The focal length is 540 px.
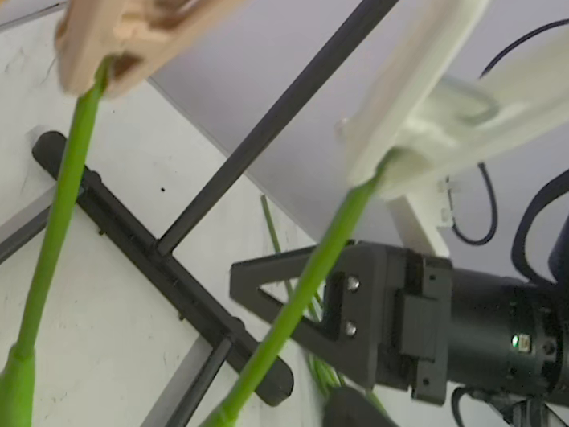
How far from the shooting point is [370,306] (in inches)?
12.26

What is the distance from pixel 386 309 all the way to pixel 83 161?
0.793 ft

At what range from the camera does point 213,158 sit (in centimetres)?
68.6

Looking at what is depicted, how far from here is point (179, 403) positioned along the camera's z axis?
0.463m

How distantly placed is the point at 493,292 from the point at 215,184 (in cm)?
19.8

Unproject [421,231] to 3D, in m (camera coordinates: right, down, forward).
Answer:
(0.064, 0.006, 0.323)

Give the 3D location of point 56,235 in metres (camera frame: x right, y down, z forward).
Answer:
(-0.046, 0.005, 0.106)

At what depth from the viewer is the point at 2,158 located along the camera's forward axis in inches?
18.67

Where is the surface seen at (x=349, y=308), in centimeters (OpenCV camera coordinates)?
(2.8, 4.3, 31.8)

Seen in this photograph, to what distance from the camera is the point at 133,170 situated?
22.97 inches

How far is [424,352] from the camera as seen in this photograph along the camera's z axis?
1.013 ft

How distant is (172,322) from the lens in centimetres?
51.4

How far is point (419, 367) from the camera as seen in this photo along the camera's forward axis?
12.12 inches

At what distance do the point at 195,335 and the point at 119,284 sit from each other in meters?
0.083

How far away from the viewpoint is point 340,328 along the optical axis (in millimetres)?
322
